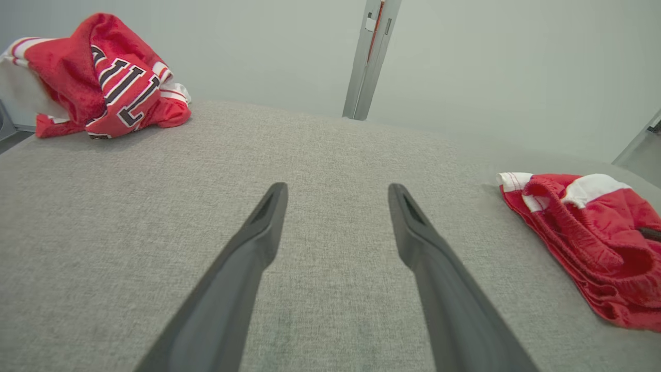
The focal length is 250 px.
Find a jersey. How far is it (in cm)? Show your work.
Position in the image: (104, 77)
Opposite edges: (82, 22), (102, 138)
Size in pixels = √((102 - 82)² + (138 - 22)²) = 118 px
True size ≈ 10.7 cm
Distance from the camera = focal length × true size / size in pixels = 250 × 10.7 / 118 = 22.7 cm
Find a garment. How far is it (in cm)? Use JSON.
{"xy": [583, 233], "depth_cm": 20.7}
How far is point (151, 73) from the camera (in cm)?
25.8
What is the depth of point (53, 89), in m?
0.227
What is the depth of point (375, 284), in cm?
17.6
